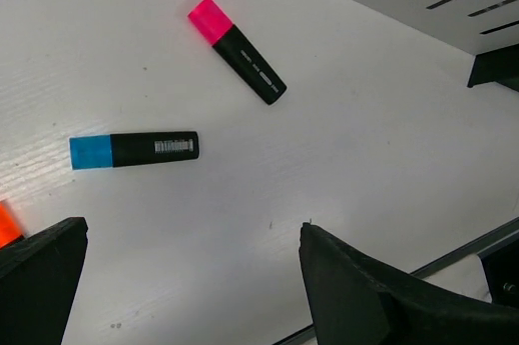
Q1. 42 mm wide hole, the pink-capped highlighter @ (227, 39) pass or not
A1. Yep.

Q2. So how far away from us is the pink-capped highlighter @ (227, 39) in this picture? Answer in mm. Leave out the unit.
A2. 331

